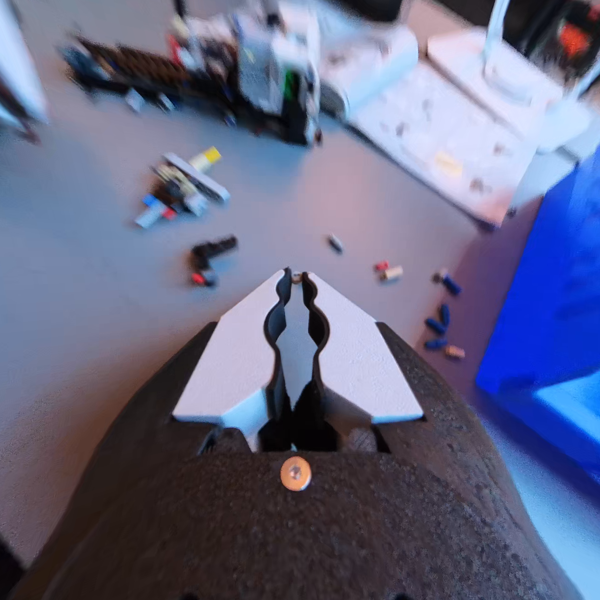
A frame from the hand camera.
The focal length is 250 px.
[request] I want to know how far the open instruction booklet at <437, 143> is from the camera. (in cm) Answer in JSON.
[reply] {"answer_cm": 28.0}
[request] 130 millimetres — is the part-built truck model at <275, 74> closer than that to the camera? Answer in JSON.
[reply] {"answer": false}
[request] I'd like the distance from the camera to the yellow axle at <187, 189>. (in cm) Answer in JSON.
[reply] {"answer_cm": 18.6}
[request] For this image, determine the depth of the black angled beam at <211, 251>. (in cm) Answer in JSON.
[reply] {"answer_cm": 16.7}
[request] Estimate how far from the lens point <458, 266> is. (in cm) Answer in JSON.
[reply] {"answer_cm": 22.4}
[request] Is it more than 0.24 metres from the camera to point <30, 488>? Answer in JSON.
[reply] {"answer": false}
